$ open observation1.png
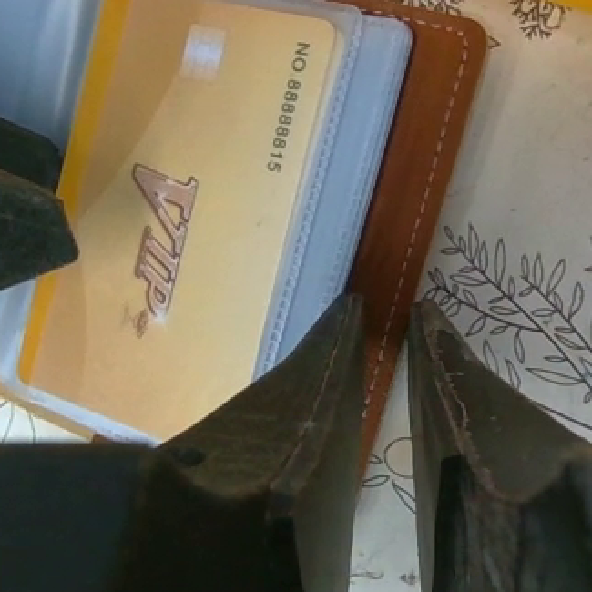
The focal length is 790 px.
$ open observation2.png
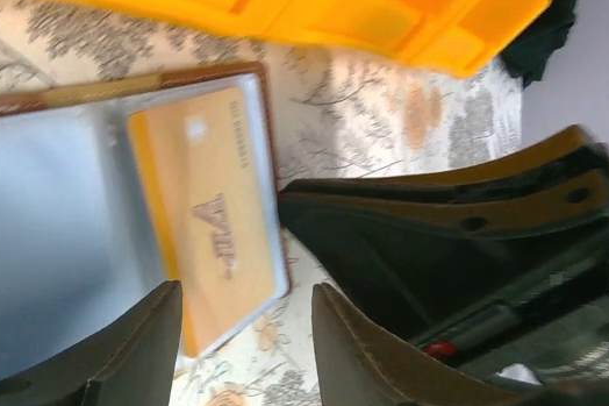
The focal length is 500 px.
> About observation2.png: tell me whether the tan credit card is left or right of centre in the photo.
Left.
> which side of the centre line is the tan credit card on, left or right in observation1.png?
Left.
